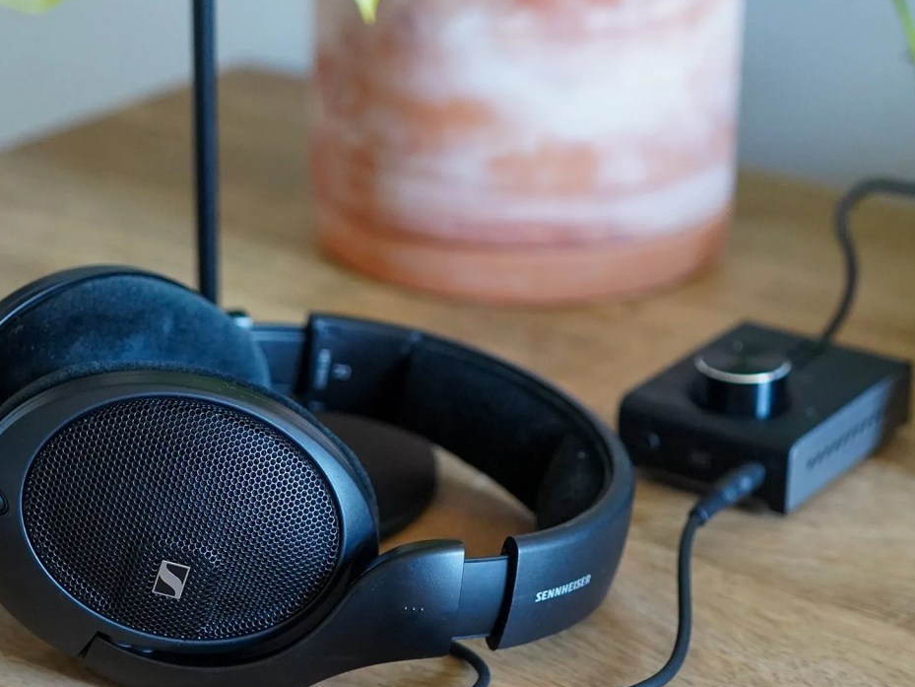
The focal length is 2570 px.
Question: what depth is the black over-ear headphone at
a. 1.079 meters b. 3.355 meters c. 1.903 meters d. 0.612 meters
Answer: d

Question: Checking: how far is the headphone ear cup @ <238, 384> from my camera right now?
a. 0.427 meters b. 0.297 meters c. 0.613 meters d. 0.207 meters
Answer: c

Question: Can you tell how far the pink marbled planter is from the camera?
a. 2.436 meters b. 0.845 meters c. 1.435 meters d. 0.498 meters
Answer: b

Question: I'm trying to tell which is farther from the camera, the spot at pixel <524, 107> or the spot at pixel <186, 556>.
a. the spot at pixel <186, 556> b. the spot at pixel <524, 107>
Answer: b

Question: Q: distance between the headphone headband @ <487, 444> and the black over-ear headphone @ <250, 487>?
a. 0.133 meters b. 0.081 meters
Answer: a

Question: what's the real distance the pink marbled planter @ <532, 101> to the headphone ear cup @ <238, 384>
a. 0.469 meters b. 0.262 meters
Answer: b

